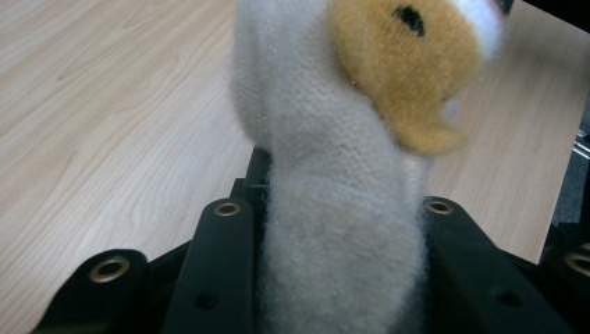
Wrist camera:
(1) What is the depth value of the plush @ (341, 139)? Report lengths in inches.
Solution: 2.6 in
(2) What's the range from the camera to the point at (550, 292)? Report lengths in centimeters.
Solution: 6.5 cm
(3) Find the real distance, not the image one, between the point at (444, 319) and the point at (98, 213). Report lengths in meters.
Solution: 0.239 m
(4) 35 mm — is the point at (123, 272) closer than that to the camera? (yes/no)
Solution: No
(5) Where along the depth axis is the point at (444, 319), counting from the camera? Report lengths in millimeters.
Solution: 61 mm
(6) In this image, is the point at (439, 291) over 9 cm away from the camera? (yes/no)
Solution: No
